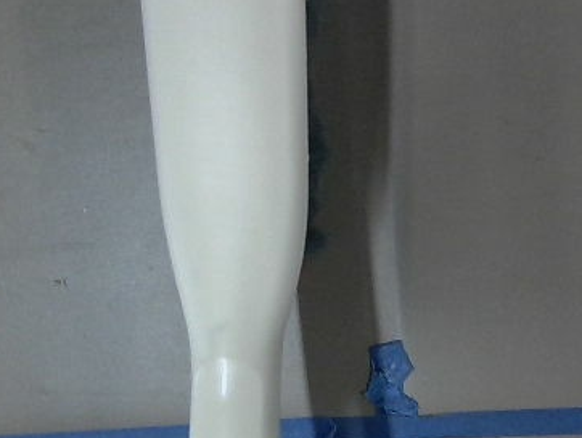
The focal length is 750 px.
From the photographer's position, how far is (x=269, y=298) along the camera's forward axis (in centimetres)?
18.8

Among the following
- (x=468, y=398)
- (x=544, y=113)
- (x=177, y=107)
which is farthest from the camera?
(x=468, y=398)

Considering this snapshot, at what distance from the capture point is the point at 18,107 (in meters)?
0.246

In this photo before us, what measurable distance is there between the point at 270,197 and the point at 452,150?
0.072m

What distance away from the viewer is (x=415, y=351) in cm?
24.3

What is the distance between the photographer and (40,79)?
0.797ft

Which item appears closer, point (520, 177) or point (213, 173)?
point (213, 173)

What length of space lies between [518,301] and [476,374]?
28 mm

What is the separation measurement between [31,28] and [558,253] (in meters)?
0.177

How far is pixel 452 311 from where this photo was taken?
0.782 feet

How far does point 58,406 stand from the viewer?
265 mm

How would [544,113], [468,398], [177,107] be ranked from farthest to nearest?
[468,398] → [544,113] → [177,107]

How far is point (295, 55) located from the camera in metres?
0.183

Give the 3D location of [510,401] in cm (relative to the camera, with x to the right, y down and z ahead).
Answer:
(7.3, 6.1, 24.2)

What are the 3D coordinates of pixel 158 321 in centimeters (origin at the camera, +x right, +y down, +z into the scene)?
(-4.4, 3.4, 25.3)

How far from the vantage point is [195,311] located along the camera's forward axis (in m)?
0.187

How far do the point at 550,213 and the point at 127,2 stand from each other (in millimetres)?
144

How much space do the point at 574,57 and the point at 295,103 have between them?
0.091 m

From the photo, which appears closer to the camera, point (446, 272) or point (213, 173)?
point (213, 173)

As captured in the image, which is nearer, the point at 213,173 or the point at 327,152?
the point at 213,173

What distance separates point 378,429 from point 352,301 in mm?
46

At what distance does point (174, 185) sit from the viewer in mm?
183

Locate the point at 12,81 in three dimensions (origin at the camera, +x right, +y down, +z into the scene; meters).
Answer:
(-0.087, -0.043, 0.244)
